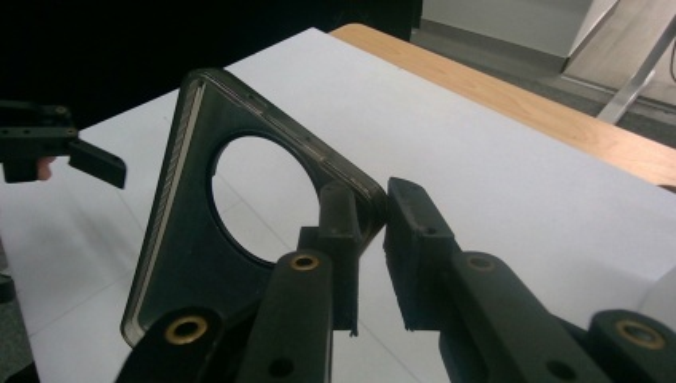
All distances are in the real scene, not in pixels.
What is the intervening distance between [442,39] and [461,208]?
5.796 feet

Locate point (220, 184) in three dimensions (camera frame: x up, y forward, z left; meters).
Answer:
(0.007, 0.370, 0.124)

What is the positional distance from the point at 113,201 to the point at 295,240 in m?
0.204

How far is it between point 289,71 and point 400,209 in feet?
1.539

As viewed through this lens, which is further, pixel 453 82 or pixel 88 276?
pixel 453 82

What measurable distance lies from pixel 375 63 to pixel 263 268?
44.5 cm

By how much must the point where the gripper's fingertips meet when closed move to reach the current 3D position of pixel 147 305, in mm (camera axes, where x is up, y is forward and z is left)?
(-46, 47, 96)

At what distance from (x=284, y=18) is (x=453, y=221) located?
125.6cm

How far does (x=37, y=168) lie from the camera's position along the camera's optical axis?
0.754ft

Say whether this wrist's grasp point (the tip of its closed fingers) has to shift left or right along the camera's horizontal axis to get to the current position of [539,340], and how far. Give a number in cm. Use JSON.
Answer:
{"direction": "right", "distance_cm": 2.1}

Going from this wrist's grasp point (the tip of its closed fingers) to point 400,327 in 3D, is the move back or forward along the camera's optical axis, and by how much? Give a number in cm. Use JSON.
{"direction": "forward", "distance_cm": 14.8}

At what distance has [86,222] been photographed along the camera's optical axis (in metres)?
0.346

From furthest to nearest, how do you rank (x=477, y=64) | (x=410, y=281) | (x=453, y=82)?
(x=477, y=64) > (x=453, y=82) > (x=410, y=281)

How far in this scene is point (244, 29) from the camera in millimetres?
1205

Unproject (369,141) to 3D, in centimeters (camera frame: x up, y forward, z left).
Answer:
(5.7, 40.1, -3.7)

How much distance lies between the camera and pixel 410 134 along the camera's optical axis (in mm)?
405

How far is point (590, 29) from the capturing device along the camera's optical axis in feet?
5.319

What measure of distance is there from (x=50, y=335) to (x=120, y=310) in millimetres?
53

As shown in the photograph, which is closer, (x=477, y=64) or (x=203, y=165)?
(x=203, y=165)

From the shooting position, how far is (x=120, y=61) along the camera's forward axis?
3.052 feet

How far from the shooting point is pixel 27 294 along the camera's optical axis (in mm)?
298

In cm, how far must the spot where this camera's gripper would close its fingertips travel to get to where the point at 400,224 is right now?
2.6

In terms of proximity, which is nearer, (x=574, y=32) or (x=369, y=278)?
(x=369, y=278)

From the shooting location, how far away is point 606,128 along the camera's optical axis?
42.1cm

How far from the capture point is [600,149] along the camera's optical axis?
0.399 meters

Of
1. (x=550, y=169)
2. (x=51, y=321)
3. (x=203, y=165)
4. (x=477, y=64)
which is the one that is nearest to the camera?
(x=203, y=165)

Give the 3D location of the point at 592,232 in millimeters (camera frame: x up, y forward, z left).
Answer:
(-37, 305, -226)
